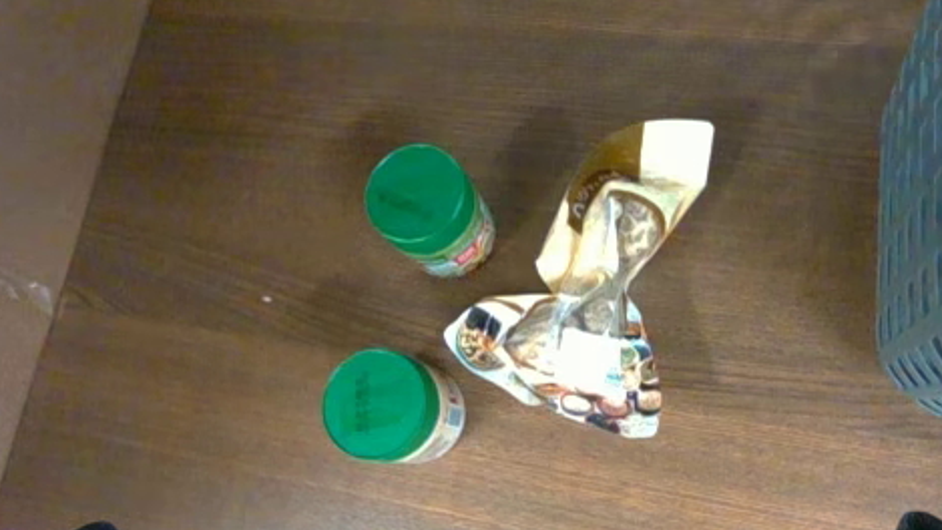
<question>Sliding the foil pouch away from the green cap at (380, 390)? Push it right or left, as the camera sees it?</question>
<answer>Right.</answer>
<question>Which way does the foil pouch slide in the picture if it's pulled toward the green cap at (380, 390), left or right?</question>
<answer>Left.</answer>
